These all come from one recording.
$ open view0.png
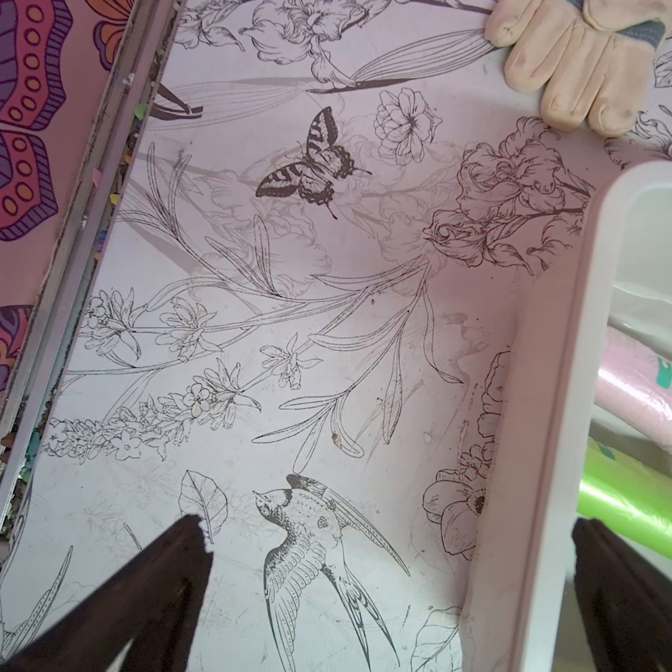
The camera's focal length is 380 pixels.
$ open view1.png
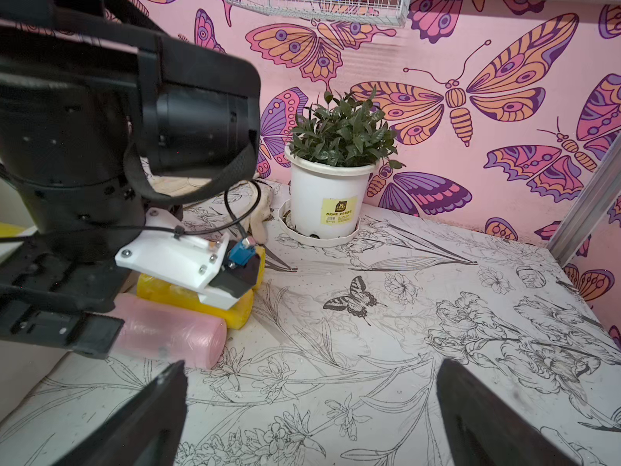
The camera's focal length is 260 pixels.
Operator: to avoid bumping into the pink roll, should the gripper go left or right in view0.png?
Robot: left
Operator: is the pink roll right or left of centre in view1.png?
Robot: left
